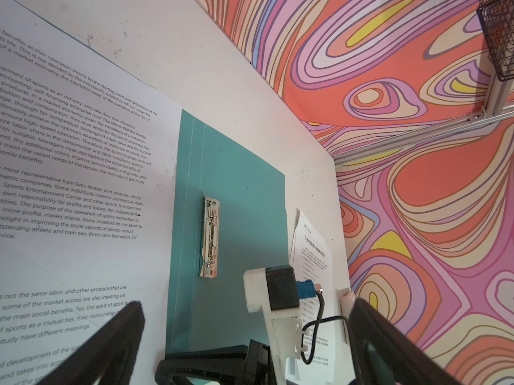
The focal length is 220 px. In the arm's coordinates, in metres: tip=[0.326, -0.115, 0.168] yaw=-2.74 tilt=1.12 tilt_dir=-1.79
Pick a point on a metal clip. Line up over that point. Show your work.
Metal clip: at (210, 235)
Going straight down, the gripper lands at: (99, 298)
Error right in the picture ≈ 0.114 m
Error up in the picture ≈ 0.064 m
Picture right, in the arm's axes = (cos(yaw), sin(yaw)) = (cos(-2.74), sin(-2.74)) = (-0.920, -0.391)
Picture up, in the arm's axes = (-sin(yaw), cos(yaw)) = (0.391, -0.920)
Move = error right * picture right + error up * picture up = 0.114 * (-0.920, -0.391) + 0.064 * (0.391, -0.920) = (-0.080, -0.103) m
Goal = tip + move = (0.326, -0.115) + (-0.080, -0.103) = (0.246, -0.218) m
Distance to move = sqrt((-0.080)^2 + (-0.103)^2) = 0.130 m
Lined up to begin with (within 0.02 m)? 0.130 >= 0.02, so no
